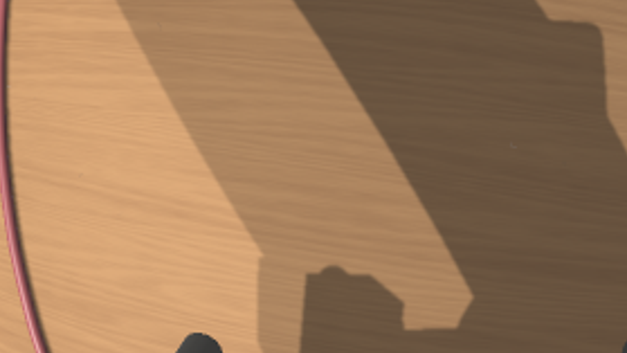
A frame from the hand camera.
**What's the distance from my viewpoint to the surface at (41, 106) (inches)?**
7.7

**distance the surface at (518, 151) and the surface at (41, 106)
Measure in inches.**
7.2

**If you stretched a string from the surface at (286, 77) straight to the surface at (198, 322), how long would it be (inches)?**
3.5

